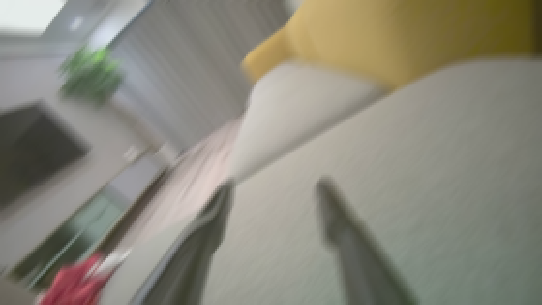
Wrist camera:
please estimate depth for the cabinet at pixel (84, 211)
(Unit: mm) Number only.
1889
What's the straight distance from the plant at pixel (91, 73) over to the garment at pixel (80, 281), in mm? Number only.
3361
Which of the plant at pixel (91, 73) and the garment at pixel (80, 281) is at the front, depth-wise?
garment
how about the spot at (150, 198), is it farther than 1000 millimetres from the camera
Yes.
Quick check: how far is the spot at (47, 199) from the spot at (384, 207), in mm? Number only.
2866
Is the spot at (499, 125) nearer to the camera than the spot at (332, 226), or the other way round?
spot at (332, 226)
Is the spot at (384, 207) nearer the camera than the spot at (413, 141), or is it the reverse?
spot at (384, 207)
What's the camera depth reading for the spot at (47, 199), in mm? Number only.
1920
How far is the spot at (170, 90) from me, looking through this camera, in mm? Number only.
3618
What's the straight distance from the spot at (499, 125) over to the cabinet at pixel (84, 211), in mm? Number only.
2633
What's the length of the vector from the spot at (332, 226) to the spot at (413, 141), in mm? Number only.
238
